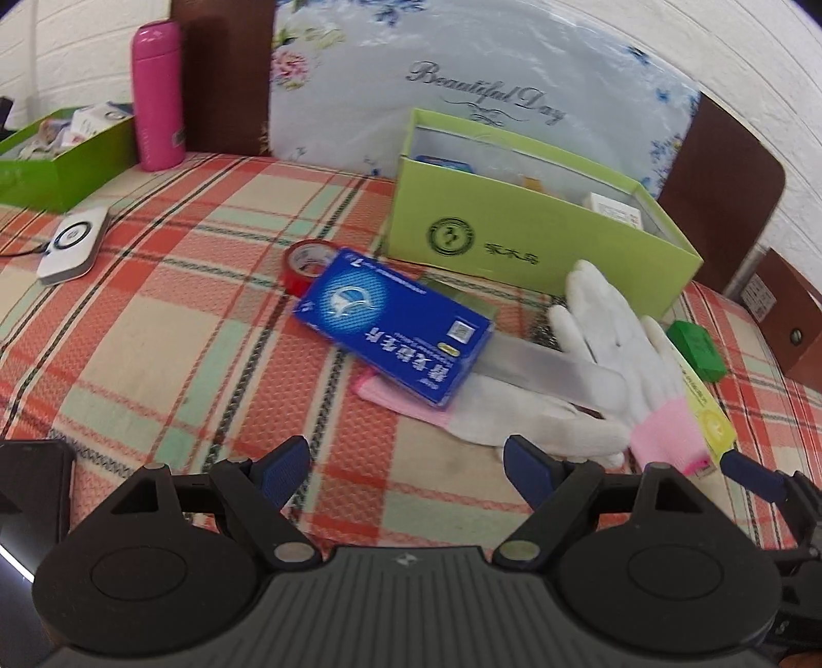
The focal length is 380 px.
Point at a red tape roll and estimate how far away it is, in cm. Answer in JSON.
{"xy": [305, 262], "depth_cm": 25.7}
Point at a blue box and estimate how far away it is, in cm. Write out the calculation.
Position in the image: (392, 331)
Endpoints: (367, 363), (418, 283)
Size in pixels = √((418 - 367)² + (363 - 283)²) = 95 px
Actual size ≈ 5.5 cm
Distance from the camera = focal length · actual size / size in pixels = 380 · 5.5 / 95 = 22.0 cm
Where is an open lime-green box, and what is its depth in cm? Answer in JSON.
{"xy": [540, 234], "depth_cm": 26.7}
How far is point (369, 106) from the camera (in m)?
0.358
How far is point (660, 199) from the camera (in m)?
0.375
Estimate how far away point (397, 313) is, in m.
0.215
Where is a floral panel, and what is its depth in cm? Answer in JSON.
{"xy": [477, 82], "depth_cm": 32.4}
